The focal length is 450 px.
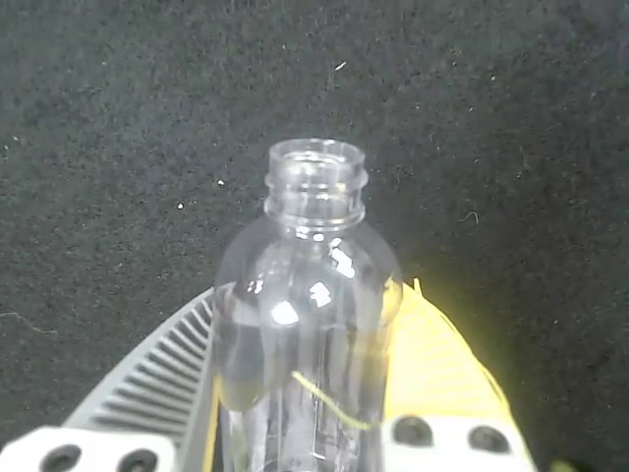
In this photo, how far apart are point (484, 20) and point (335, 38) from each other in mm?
42

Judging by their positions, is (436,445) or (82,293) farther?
(82,293)

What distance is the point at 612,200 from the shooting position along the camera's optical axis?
138mm

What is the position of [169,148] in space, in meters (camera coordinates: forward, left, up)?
(0.140, 0.042, 0.025)

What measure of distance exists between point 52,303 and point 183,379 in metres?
0.086

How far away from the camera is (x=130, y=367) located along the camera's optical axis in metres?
0.092

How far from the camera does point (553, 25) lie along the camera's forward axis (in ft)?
0.417

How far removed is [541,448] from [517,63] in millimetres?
132

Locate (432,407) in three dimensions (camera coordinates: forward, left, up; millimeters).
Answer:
(86, -25, -34)

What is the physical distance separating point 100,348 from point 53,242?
0.040m

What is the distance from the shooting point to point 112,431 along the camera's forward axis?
0.259ft

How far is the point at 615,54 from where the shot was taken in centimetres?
12.8

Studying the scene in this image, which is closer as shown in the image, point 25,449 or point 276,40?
point 25,449

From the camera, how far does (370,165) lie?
138mm

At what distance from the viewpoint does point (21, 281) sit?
0.153 metres

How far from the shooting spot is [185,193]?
14.3cm
